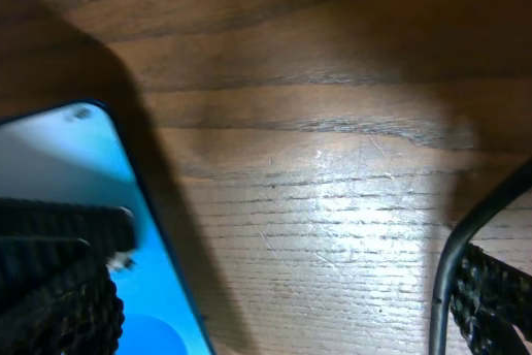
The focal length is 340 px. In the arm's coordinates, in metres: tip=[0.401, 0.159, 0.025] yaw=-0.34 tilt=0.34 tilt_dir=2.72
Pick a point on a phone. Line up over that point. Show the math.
Phone: pixel (50, 155)
Going straight down, the gripper lands at: (302, 228)
Error right in the image ≈ -0.080 m
Error up in the image ≈ 0.030 m
Image right, in the arm's axes = (cos(yaw), sin(yaw)) = (cos(-0.34), sin(-0.34)) = (0.943, -0.333)
Image up, in the arm's axes = (-sin(yaw), cos(yaw)) = (0.333, 0.943)
Move = error right × image right + error up × image up = -0.080 × (0.943, -0.333) + 0.030 × (0.333, 0.943) = (-0.065, 0.055) m
New position = tip + move = (0.401, 0.159) + (-0.065, 0.055) = (0.336, 0.214) m
Distance to move = √((-0.065)² + 0.055²) = 0.085 m
Lined up to begin with (within 0.02 m)? 0.085 ≥ 0.02, so no
